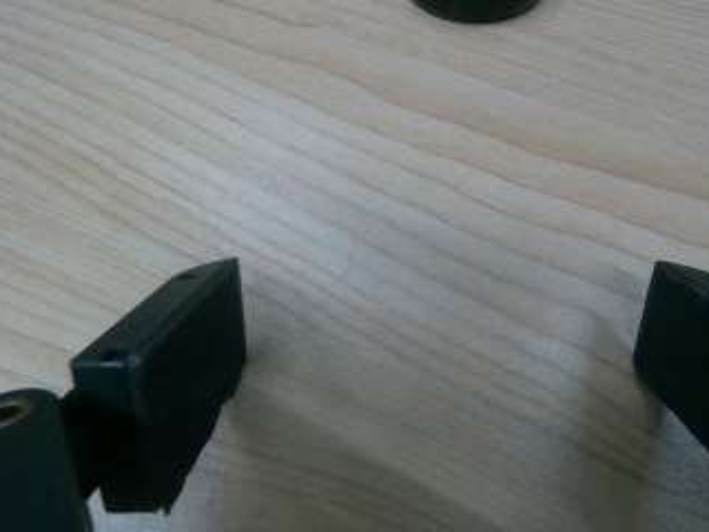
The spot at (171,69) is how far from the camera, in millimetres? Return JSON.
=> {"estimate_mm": 146}
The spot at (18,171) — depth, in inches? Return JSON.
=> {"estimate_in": 5.2}
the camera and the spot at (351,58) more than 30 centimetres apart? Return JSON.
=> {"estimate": false}
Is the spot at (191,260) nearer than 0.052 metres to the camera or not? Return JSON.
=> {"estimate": false}
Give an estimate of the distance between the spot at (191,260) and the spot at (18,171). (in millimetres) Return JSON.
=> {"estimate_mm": 57}
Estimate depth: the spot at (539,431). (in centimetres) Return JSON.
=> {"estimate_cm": 9.2}
